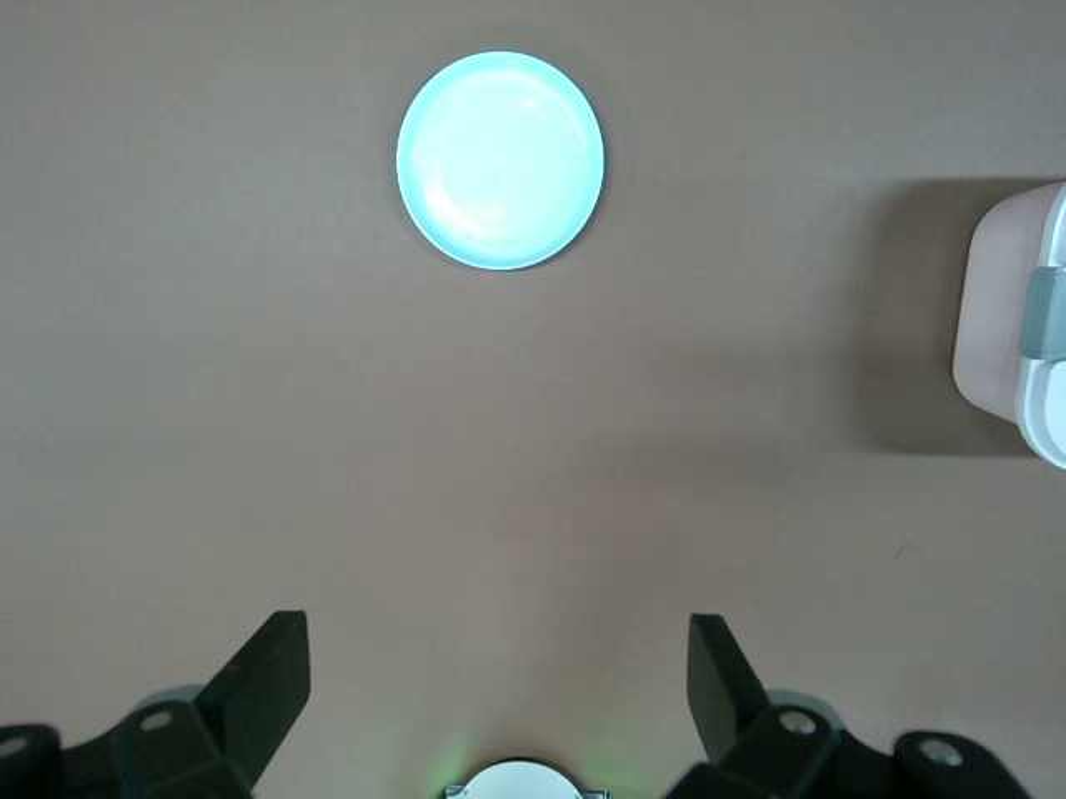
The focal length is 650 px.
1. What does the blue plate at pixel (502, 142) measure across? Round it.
about 19cm
